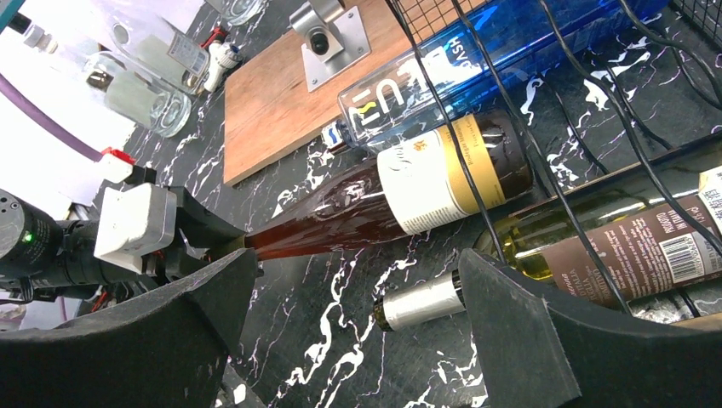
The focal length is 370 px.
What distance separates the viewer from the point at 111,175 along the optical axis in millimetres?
251

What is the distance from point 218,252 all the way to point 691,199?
36.7 centimetres

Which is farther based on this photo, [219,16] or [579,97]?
[219,16]

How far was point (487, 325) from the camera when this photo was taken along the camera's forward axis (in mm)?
118

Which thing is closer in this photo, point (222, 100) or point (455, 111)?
point (455, 111)

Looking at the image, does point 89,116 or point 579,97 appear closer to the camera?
point 579,97

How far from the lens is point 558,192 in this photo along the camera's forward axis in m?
0.201

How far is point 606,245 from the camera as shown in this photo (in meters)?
0.199

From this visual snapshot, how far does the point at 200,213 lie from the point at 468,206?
0.238 meters

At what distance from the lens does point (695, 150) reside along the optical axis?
201 mm

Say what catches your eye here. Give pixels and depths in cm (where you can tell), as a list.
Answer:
- yellow-green bottle (553, 246): 21.2 cm
- flat brown wooden board (281, 102): 52.8 cm
- wine rack (434, 10)
- clear blue bottle (511, 51)

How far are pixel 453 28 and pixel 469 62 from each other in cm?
3.6

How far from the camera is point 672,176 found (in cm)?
19.7

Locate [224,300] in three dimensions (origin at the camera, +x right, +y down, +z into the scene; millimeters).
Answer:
(-43, 29, 116)

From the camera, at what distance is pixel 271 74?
1.862 ft

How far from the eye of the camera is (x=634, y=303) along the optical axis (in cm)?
24.8

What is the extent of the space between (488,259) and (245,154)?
470 mm

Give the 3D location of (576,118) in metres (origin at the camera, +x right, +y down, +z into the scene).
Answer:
(0.183, -0.076, 0.312)
